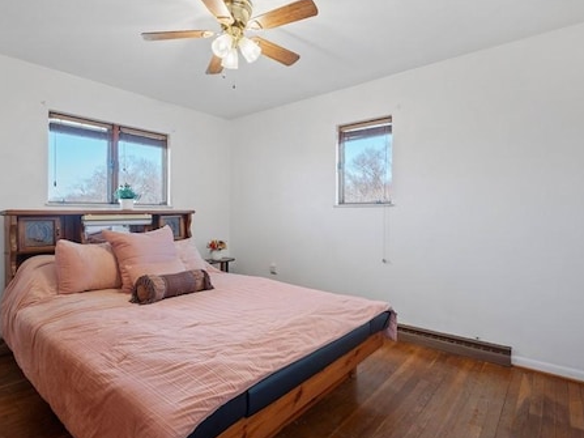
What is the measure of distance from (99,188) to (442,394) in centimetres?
349

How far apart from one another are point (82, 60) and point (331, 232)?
2899 mm

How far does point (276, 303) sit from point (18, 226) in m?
2.21

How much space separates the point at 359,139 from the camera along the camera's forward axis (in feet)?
11.9

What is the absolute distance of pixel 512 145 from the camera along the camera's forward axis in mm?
2769

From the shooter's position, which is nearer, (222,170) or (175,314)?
(175,314)

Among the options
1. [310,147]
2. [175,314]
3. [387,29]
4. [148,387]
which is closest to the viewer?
[148,387]

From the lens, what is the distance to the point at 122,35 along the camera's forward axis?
242 centimetres

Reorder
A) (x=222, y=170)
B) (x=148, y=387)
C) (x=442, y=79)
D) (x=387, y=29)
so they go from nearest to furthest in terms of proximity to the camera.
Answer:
(x=148, y=387) → (x=387, y=29) → (x=442, y=79) → (x=222, y=170)

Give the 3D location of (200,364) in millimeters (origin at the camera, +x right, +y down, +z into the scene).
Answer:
(-394, 613, 1414)

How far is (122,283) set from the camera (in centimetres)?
260

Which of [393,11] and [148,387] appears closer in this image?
[148,387]

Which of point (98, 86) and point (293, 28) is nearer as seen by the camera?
point (293, 28)

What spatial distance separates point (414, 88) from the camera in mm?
3206

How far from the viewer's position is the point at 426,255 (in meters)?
3.18

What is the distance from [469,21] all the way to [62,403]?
10.9ft

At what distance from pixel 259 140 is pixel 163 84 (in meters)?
1.42

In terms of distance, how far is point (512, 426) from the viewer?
2.00 meters

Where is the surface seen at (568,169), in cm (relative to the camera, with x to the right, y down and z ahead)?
(198, -36, 257)

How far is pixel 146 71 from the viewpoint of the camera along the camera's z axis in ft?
9.91

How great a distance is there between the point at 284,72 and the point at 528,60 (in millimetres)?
1958

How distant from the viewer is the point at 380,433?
1.89 meters

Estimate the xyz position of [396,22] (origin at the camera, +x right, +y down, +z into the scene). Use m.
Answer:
(0.73, -1.38, 2.40)
